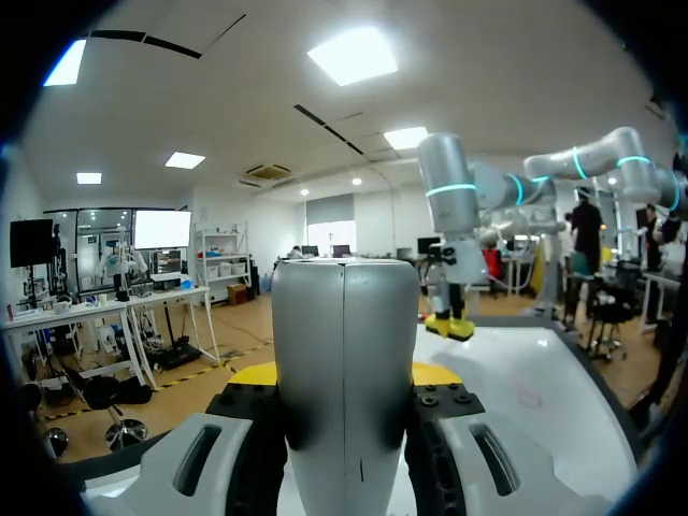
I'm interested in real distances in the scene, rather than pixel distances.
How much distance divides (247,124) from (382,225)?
3.632 metres

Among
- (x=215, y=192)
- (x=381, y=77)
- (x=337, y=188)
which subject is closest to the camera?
(x=381, y=77)

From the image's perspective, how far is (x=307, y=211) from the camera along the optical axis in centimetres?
569.8

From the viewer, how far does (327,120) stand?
2.423m

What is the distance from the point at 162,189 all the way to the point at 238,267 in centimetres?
258.0

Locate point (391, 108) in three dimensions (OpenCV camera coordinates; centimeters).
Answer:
(49.5, -183.9, 215.5)

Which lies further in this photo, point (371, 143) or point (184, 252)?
point (184, 252)

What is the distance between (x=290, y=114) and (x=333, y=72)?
0.934 m

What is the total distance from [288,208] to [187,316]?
376.7cm

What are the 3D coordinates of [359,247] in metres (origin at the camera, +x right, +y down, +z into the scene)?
(0.242, -0.425, 5.325)

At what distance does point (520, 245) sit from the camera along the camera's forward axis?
380.1 centimetres

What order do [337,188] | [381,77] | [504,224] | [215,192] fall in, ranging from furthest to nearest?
[337,188], [215,192], [381,77], [504,224]

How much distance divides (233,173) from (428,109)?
11.601 ft

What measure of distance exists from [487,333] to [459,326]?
0.208 metres

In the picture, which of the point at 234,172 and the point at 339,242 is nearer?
the point at 234,172

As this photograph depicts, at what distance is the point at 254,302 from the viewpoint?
432.3cm

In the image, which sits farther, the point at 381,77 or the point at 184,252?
the point at 184,252

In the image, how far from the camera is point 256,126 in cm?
230.0

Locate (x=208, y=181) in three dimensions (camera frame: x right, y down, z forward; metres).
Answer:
(-2.896, -1.742, 3.789)

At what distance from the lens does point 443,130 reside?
2589mm

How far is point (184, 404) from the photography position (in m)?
1.075

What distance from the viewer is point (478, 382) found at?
331 millimetres

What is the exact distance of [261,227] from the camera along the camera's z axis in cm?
525.4
